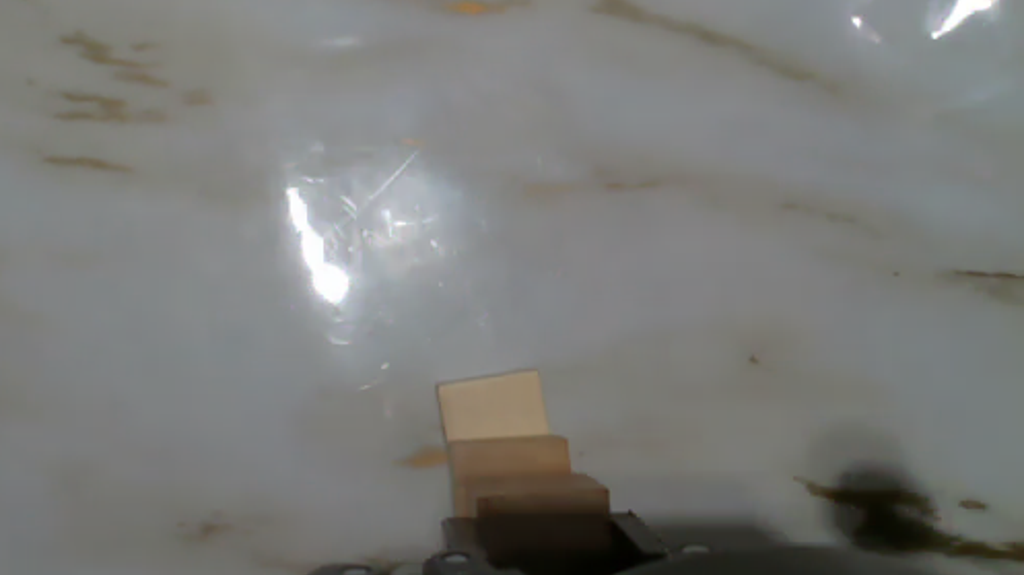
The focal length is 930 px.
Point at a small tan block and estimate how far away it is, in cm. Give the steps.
Location: (493, 409)
Edges: (441, 416), (543, 401)
Size in the image = sqrt((543 - 441)**2 + (416 - 401)**2) = 103 px
Real size ~ 3.2 cm
Depth = focal length * real size / size in the image = 930 * 3.2 / 103 = 28.9 cm
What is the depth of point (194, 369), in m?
0.299
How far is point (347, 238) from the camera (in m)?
0.299
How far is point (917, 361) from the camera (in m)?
0.291
